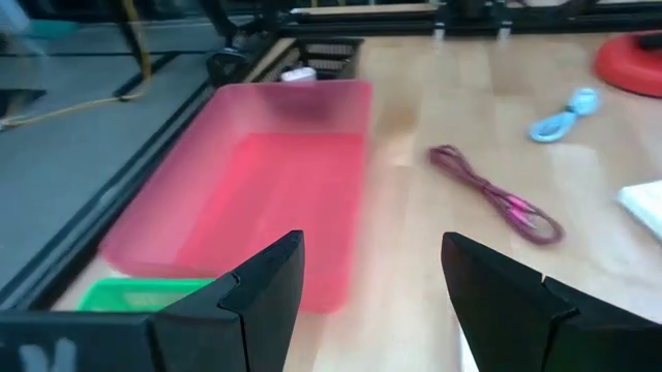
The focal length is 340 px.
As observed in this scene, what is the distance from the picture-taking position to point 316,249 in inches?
12.01

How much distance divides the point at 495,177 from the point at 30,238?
6.391 feet

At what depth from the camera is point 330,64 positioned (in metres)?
0.533

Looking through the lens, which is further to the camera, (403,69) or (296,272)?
(403,69)

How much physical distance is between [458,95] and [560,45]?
0.738ft

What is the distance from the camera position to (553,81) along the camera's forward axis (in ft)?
1.513

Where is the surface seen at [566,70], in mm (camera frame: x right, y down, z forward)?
(332, -170, 475)

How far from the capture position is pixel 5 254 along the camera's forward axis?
145.6cm

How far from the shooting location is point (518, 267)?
0.078m

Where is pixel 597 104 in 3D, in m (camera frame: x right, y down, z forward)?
(0.326, -0.105, 0.411)

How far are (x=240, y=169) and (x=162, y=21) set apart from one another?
11.928 ft

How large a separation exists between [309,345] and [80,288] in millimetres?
220

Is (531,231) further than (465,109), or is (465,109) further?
(465,109)

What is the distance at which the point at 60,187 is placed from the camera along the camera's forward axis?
5.715ft

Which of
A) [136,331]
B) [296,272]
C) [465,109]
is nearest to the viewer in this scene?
[136,331]

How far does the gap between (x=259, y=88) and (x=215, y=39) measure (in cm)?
293.0

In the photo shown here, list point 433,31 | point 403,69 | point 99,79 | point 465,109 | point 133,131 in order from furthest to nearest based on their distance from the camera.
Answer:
point 99,79 → point 133,131 → point 433,31 → point 403,69 → point 465,109

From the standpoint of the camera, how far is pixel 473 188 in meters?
0.336

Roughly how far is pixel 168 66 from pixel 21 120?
1.052 m

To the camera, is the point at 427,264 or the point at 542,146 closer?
the point at 427,264

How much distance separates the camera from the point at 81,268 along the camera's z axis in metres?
0.309

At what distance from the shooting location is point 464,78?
1.620 ft

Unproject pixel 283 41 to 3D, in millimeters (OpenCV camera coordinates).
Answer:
(-97, -286, 647)
